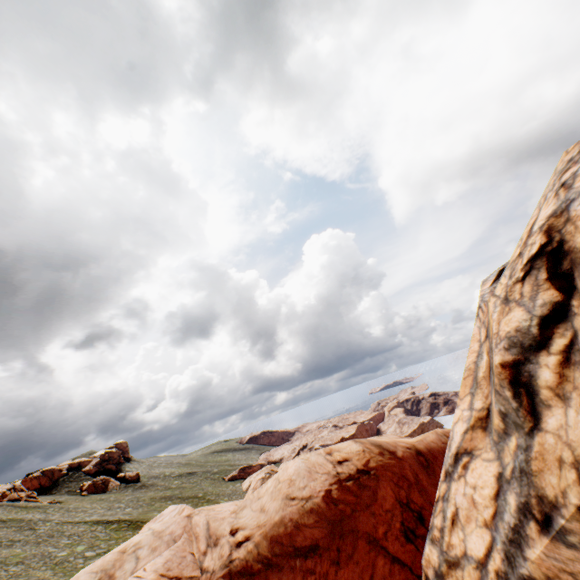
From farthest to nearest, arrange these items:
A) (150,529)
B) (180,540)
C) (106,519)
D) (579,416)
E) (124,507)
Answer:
(124,507), (106,519), (150,529), (180,540), (579,416)

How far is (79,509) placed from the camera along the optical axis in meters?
55.6

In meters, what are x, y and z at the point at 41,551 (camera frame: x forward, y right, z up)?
(37.28, -31.98, -33.61)

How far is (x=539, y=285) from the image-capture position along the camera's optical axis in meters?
5.85

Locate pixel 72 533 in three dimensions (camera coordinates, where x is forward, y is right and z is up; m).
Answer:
(44.00, -33.07, -36.92)

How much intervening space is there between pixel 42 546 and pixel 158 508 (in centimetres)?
2471

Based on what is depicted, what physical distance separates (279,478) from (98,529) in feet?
173

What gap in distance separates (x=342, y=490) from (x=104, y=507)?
73.9m

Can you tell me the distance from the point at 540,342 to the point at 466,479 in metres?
3.54

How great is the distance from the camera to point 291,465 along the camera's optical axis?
13.8m

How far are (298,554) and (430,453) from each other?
765 centimetres

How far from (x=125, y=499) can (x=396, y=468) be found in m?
78.2

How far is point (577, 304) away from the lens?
5047mm

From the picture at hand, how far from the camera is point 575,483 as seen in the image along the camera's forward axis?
4.26 metres

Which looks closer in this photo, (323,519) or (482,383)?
(482,383)

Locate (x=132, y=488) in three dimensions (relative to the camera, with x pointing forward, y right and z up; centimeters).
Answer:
(7275, -3944, -4990)

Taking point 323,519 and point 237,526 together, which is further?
point 237,526

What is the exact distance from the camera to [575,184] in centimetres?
572

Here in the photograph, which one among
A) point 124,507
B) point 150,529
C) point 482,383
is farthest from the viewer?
point 124,507

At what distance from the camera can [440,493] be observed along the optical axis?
282 inches

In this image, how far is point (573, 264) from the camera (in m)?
5.31

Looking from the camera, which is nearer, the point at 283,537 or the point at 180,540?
the point at 283,537

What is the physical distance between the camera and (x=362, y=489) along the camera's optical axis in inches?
454
